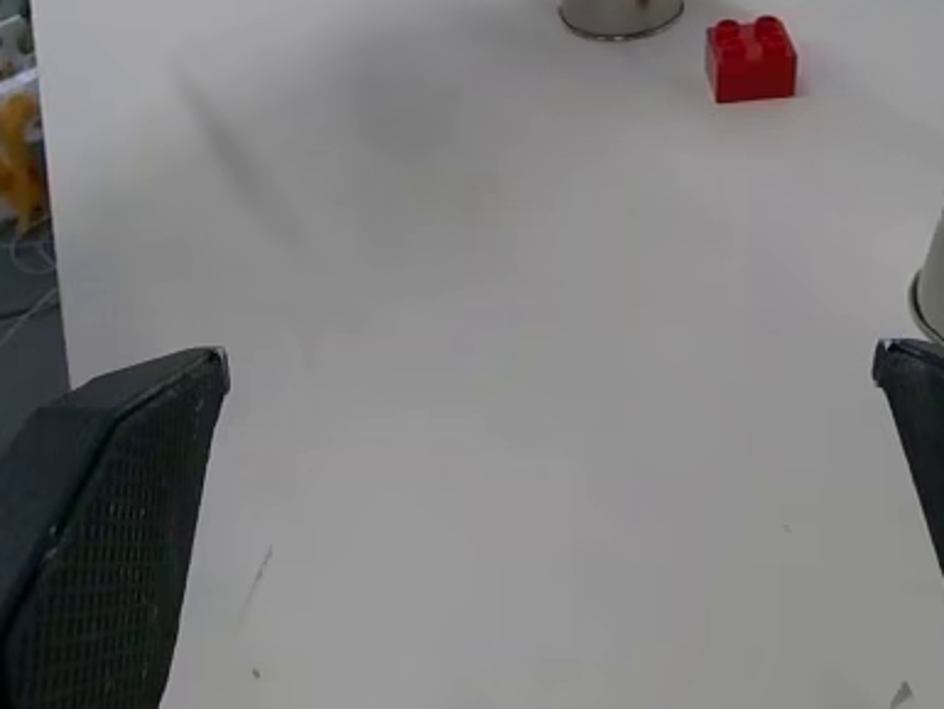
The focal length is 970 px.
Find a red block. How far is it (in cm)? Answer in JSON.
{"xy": [749, 55], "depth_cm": 36.7}
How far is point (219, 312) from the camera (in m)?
0.323
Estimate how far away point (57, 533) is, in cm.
6.4
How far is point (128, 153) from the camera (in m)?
0.410
